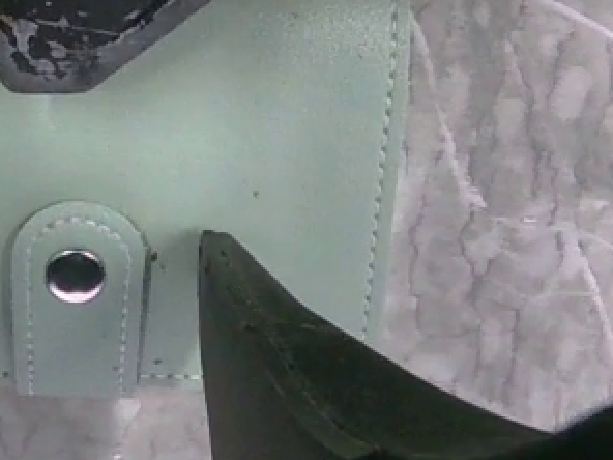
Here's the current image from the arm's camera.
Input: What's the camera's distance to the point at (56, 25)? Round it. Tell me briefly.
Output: Estimated at 4 in.
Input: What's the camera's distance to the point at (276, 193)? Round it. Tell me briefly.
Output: Estimated at 6 in.
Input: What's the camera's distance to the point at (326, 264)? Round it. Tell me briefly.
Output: Estimated at 6 in.
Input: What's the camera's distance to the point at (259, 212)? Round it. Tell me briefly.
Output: Estimated at 6 in.
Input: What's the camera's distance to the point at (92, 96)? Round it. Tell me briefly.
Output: Estimated at 5 in.
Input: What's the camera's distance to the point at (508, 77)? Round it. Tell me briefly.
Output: Estimated at 7 in.
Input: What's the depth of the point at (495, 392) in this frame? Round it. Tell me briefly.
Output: About 8 in from the camera.
